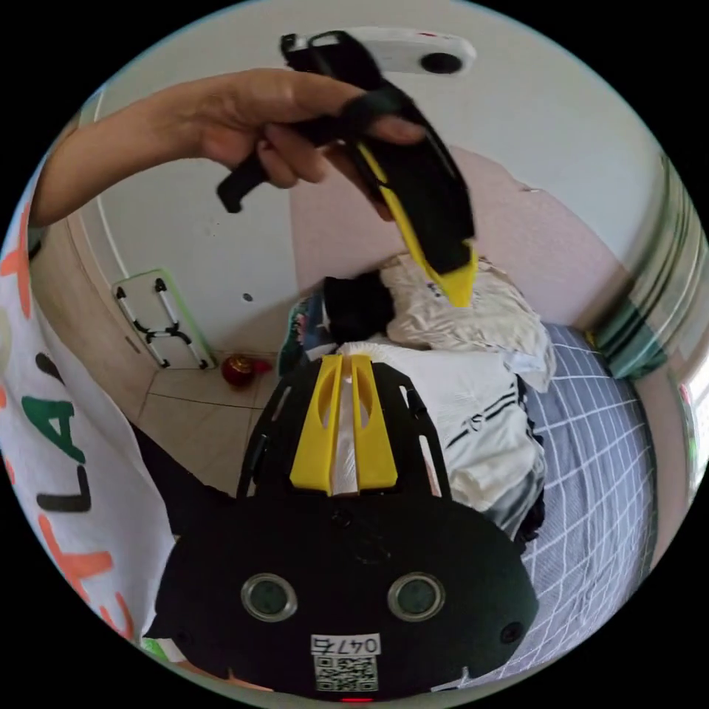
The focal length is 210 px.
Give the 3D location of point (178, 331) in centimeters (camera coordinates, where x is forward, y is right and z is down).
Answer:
(89.6, -100.4, -14.7)

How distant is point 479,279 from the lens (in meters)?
0.60

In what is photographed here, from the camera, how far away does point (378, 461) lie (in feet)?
0.21

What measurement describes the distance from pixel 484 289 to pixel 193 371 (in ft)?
5.40

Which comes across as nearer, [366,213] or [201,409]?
[366,213]

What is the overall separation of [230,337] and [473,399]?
115.3 centimetres

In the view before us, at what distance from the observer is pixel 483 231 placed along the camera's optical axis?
22.53 inches

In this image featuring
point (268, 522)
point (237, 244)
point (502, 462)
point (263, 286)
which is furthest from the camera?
point (263, 286)

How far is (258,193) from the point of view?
0.48 metres

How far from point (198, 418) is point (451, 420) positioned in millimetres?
1284

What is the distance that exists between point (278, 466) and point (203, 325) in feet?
3.95

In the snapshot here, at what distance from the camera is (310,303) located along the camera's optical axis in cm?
72.2

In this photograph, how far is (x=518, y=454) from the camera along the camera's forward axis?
11.42 inches

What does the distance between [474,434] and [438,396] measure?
0.10 meters

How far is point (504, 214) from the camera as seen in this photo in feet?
1.66

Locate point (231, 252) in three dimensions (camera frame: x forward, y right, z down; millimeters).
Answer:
(646, -482, -403)

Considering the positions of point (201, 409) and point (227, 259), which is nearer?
point (227, 259)

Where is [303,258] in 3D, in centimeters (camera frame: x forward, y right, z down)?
(69.1, -19.5, -36.6)

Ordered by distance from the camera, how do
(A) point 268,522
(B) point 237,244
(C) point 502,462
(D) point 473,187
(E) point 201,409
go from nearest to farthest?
(A) point 268,522 < (C) point 502,462 < (D) point 473,187 < (B) point 237,244 < (E) point 201,409

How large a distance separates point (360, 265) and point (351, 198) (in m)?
0.25

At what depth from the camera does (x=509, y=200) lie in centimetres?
45.8

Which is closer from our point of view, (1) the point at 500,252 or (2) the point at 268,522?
(2) the point at 268,522

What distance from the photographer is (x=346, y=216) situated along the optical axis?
0.57m
